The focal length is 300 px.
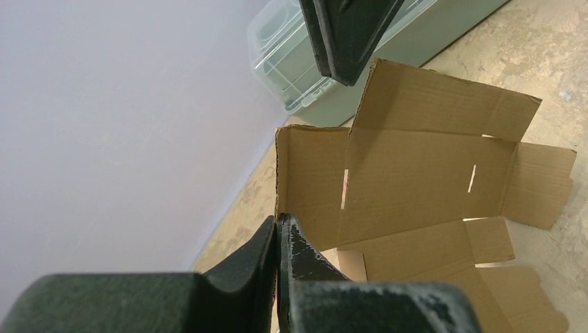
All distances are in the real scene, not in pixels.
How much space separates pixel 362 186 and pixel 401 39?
35.3cm

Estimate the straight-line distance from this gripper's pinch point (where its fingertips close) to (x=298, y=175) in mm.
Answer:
40

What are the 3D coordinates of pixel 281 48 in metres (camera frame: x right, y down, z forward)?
(-0.026, -0.186, 0.461)

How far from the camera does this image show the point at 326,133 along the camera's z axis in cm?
18.9

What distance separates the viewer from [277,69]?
48.2 cm

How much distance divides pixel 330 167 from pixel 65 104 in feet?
1.885

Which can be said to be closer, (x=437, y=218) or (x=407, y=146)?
(x=407, y=146)

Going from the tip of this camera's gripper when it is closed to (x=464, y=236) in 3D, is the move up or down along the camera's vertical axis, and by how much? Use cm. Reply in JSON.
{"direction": "down", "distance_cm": 4.2}

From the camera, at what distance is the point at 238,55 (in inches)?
26.29

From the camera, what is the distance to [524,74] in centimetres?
40.0

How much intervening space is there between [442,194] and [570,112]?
0.731ft

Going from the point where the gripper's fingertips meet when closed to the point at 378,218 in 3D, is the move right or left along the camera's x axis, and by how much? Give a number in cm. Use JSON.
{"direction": "right", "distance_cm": 6.9}

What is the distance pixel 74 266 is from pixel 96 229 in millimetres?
93

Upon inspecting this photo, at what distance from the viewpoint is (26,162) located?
533 mm

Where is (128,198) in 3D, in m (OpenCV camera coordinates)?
(-0.367, 0.064, 0.639)

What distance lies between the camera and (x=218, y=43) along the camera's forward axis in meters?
0.637

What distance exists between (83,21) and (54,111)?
0.552 ft

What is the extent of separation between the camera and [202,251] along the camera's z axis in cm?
73.1

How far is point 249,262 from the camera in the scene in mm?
88

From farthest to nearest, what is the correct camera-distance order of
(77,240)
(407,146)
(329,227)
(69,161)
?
(77,240)
(69,161)
(407,146)
(329,227)

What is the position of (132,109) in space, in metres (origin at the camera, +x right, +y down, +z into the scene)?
(-0.333, -0.119, 0.594)

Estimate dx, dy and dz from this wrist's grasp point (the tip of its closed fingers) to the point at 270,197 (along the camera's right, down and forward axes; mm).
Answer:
(-52, 37, 498)

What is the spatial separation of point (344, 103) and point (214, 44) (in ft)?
1.037

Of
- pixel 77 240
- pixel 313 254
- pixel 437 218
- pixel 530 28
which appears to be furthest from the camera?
pixel 77 240

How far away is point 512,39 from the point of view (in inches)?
17.14

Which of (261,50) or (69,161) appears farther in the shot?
(69,161)

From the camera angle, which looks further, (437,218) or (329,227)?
(437,218)
